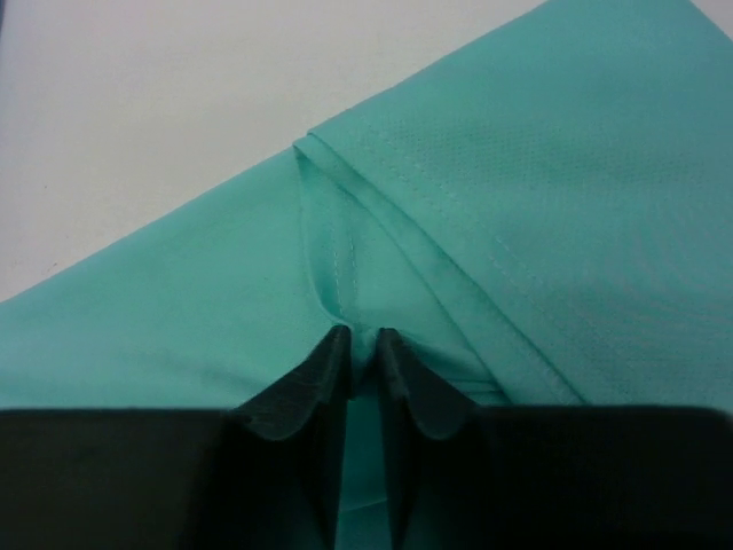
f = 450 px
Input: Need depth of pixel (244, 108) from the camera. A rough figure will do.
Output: 192 mm
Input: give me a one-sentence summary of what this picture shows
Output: Two dark gripper fingers are at a bunched-up part of a mint-green piece of fabric with stitched hems, lying on a white surface.
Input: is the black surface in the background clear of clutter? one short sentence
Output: The background surface is white, not black, and what's visible of it looks clear.
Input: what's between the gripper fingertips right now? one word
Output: Fabric
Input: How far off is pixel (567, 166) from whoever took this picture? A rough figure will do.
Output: 140 mm
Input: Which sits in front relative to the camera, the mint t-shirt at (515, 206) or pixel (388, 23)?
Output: The mint t-shirt at (515, 206)
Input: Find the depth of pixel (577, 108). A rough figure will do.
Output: 142 mm
